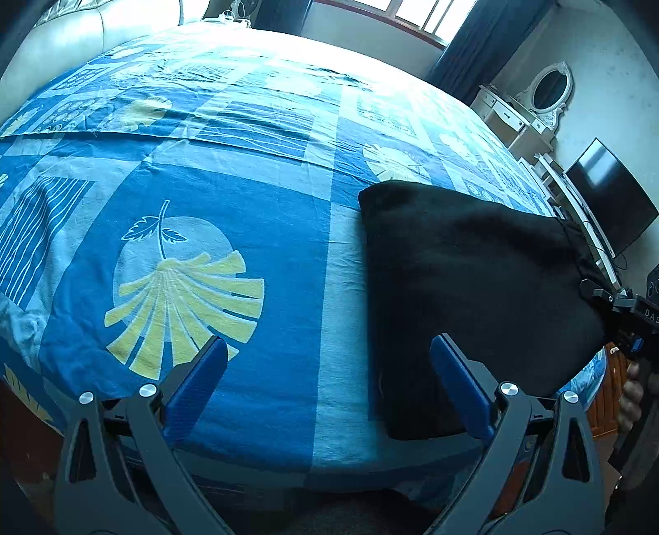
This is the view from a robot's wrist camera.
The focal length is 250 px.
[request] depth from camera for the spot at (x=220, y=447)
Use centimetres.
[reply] 11.7 centimetres
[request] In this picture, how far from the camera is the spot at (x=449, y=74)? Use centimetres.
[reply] 206.6 centimetres
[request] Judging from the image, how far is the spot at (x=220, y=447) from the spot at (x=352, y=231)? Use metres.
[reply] 0.218 metres
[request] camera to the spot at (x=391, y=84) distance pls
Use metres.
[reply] 0.746 metres
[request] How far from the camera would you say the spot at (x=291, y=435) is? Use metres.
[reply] 0.135 metres
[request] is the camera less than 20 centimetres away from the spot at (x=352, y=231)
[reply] no
